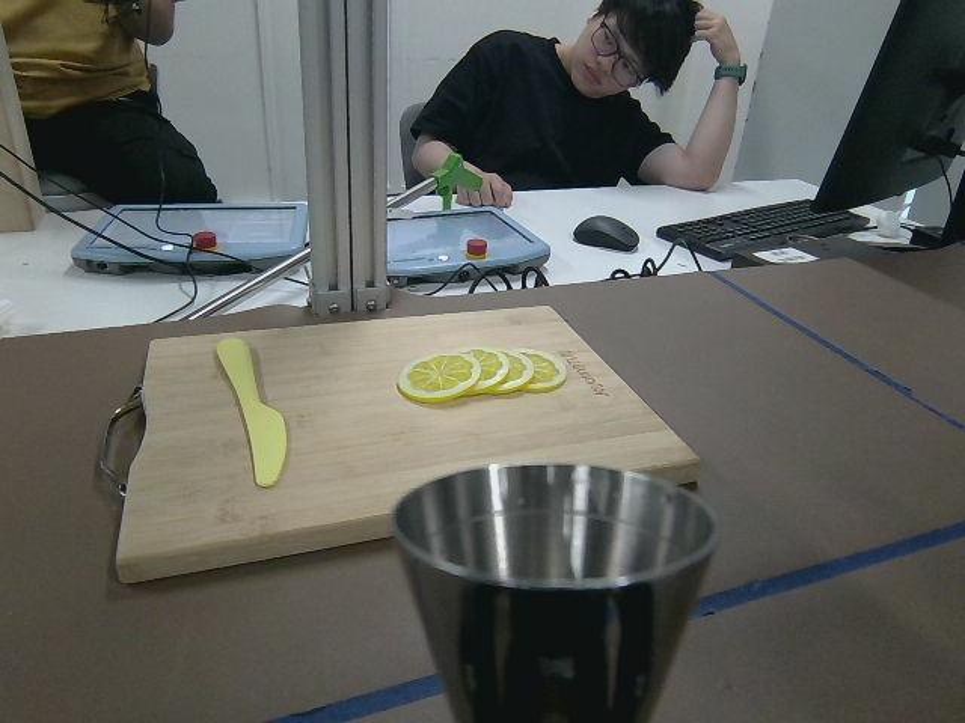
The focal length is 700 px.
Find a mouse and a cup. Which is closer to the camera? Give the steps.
Mouse: at (600, 232), depth ≈ 112.9 cm
Cup: at (561, 609), depth ≈ 15.8 cm
Depths: 15.8 < 112.9
Answer: cup
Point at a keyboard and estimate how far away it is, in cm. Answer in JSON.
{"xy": [765, 226], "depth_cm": 122.9}
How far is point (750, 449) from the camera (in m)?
0.480
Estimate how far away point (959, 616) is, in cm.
35.8
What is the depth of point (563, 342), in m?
0.564
